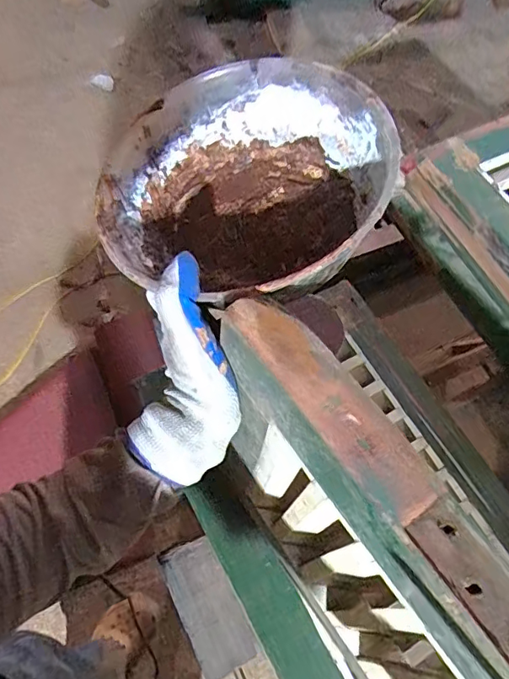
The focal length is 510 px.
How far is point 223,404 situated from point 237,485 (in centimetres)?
22.1

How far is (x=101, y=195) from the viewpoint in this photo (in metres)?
0.379

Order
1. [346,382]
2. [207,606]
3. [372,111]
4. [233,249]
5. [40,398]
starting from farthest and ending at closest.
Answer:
[40,398] → [207,606] → [233,249] → [372,111] → [346,382]

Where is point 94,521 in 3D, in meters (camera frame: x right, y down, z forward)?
(-0.101, 0.115, 0.325)

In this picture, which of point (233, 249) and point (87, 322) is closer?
point (233, 249)

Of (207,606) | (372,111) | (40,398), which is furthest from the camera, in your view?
(40,398)

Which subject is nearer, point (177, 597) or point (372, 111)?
point (372, 111)

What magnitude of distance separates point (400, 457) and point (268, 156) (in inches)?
11.60

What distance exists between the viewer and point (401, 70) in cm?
207.4

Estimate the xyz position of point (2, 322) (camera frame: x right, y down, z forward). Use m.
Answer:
(-0.729, -0.050, 1.484)

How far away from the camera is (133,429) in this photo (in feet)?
1.112

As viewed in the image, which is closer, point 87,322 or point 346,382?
point 346,382

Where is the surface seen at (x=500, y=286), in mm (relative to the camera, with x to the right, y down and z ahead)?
(349, -75, 728)

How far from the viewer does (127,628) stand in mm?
1115

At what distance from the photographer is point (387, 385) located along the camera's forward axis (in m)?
0.650

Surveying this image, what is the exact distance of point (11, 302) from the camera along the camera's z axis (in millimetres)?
1505

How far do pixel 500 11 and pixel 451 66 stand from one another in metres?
0.514

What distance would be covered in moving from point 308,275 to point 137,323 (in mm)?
1138

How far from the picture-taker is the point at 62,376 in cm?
140.2

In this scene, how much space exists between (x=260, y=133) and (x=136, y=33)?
227.1 cm

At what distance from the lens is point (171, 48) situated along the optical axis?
2434mm

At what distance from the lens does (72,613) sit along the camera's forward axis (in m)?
1.195

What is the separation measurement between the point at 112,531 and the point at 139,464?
4.6 centimetres
